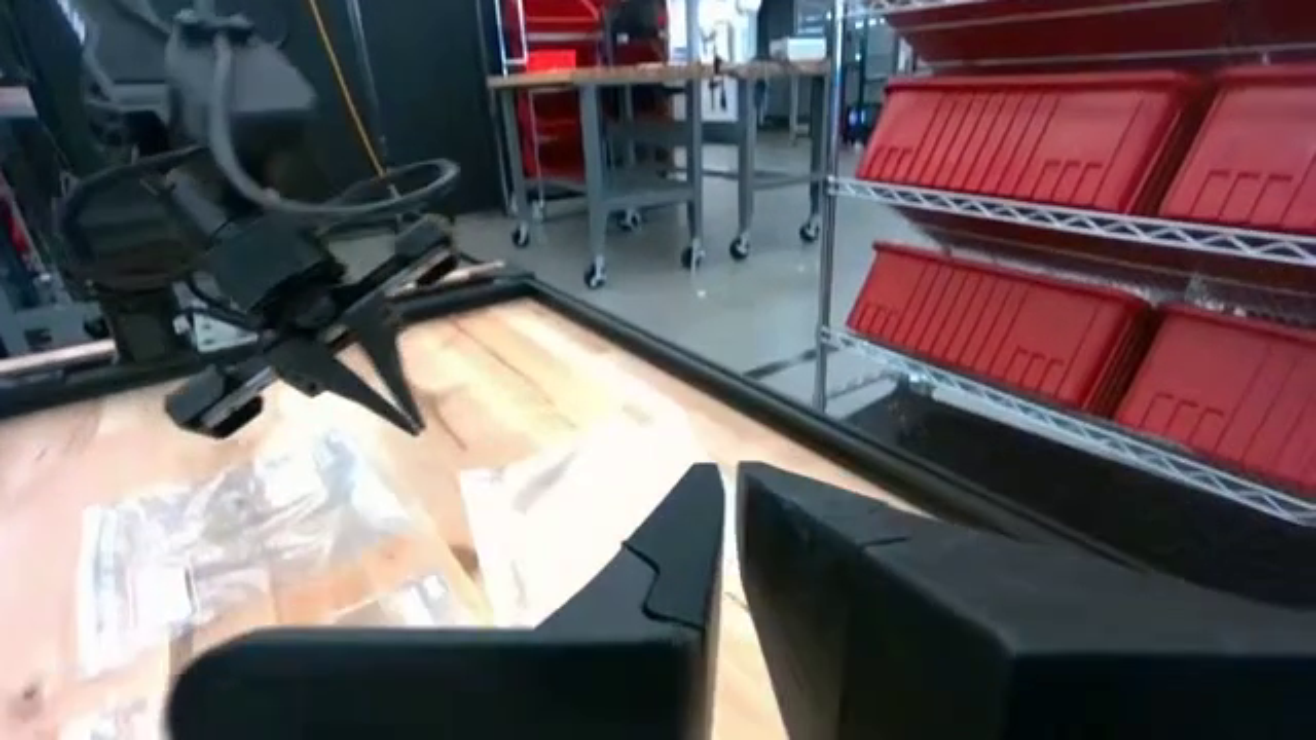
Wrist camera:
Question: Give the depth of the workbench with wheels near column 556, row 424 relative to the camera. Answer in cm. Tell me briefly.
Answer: The camera is 48.8 centimeters from the workbench with wheels near column 556, row 424.

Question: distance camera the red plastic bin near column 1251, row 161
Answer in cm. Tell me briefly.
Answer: About 85.3 centimeters from the camera.

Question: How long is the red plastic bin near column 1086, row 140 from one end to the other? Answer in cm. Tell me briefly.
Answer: Probably 51.7 centimeters.

